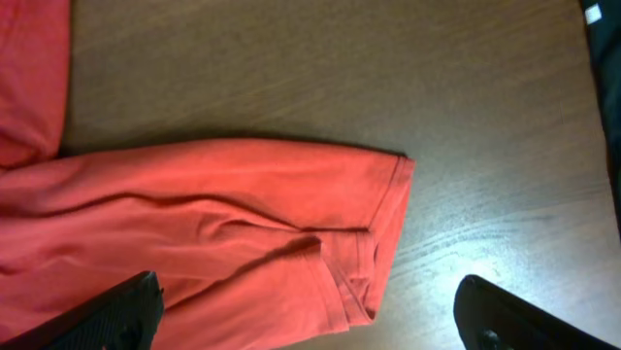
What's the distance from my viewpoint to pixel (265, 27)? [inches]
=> 9.9 in
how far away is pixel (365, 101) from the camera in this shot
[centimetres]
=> 26.8 cm
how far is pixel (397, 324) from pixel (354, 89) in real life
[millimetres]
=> 227 mm
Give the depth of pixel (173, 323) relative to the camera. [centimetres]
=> 28.4 cm
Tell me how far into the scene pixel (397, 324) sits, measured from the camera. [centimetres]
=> 30.6 cm
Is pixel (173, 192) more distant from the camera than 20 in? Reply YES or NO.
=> NO
